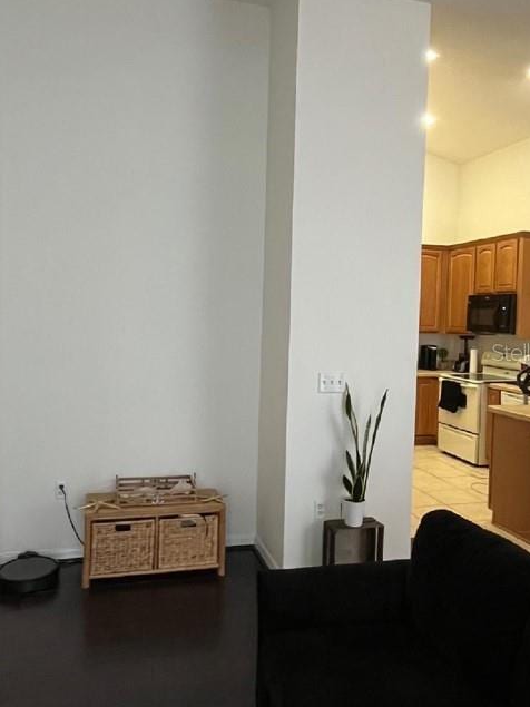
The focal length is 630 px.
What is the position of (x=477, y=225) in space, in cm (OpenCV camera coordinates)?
(249, -150, 732)

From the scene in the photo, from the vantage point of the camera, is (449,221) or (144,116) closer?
(144,116)

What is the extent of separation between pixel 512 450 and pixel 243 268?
2.25 metres

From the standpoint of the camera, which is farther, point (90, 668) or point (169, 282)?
point (169, 282)

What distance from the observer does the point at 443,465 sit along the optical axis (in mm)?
6440

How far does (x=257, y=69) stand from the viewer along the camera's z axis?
149 inches

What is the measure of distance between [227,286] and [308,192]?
831 mm

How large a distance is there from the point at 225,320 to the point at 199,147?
1.04 metres

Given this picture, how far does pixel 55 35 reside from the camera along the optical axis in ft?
11.5

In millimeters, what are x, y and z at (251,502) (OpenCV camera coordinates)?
(-87, 938, 3944)

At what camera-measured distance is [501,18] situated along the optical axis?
3.71 meters

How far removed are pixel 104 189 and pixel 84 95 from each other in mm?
531

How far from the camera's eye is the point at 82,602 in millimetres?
3167

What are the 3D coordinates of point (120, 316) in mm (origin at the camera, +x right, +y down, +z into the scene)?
(-842, -215, 3681)

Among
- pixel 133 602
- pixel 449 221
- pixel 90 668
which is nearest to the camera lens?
pixel 90 668

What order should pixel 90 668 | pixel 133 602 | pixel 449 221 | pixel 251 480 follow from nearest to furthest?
pixel 90 668, pixel 133 602, pixel 251 480, pixel 449 221

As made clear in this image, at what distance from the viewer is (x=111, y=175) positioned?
142 inches

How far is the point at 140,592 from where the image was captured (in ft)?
10.9

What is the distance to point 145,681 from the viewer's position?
2.48m

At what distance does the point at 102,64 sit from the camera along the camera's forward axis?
3.58 metres

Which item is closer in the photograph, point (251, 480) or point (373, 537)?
point (373, 537)

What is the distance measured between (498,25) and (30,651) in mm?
4236

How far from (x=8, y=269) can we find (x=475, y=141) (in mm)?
5243
